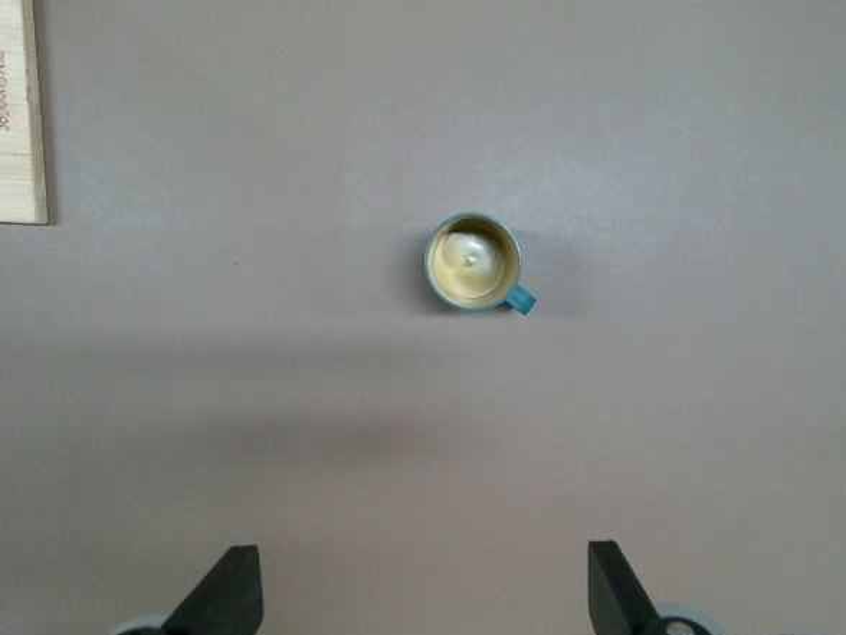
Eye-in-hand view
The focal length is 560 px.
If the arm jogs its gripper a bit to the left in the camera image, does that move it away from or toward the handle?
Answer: away from
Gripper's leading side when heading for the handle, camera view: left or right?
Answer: right
